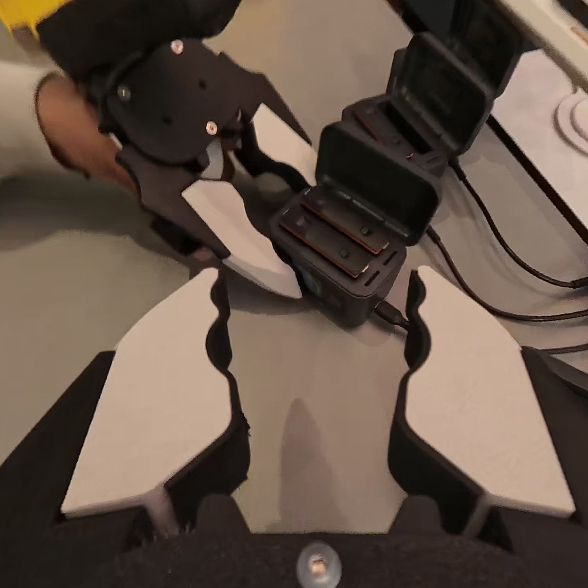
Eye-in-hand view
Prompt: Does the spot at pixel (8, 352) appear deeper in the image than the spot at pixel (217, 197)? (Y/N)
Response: Y

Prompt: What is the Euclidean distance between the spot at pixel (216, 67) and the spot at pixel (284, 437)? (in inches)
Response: 8.1 inches

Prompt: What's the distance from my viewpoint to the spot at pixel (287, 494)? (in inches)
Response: 8.2 inches

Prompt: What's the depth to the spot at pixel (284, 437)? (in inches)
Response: 8.7 inches

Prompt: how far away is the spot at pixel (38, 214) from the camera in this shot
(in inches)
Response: 11.6 inches

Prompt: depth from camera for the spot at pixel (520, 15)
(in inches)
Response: 9.0 inches

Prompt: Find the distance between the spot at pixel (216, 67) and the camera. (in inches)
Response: 8.4 inches

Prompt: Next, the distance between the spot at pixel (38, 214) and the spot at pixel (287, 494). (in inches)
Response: 10.2 inches

